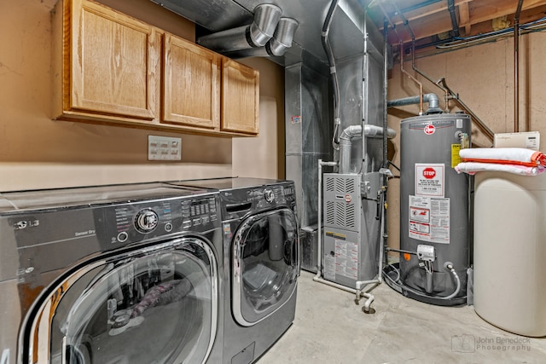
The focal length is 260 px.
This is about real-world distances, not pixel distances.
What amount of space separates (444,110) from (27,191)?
11.9ft

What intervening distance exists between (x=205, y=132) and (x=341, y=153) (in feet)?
4.47

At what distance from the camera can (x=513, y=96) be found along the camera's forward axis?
8.52ft

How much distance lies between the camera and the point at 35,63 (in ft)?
4.61

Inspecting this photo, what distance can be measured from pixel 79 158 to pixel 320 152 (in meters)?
2.41

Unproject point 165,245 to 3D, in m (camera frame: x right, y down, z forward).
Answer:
(-0.45, 0.26, 1.10)

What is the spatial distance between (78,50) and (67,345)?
1266 millimetres

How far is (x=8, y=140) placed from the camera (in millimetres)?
1337

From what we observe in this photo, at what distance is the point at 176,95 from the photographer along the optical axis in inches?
65.8

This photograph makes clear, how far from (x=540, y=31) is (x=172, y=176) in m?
3.59

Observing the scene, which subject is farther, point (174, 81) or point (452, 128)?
point (452, 128)

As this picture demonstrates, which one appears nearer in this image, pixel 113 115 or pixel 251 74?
pixel 113 115

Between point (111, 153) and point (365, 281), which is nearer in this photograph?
point (111, 153)

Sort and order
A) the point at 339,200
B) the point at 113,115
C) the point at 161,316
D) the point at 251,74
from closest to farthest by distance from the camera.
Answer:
1. the point at 161,316
2. the point at 113,115
3. the point at 251,74
4. the point at 339,200

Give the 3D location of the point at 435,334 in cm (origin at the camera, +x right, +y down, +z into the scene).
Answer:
(116, 109, 188)

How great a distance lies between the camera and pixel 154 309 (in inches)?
44.8

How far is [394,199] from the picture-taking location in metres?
3.30

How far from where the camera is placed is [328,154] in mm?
3416

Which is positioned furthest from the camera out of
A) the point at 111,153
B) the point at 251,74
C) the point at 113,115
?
the point at 251,74

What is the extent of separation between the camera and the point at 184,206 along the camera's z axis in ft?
3.92

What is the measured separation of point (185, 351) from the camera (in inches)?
48.7

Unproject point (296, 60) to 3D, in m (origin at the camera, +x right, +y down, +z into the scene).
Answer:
(0.26, -1.35, 2.93)

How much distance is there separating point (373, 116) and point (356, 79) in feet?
1.36
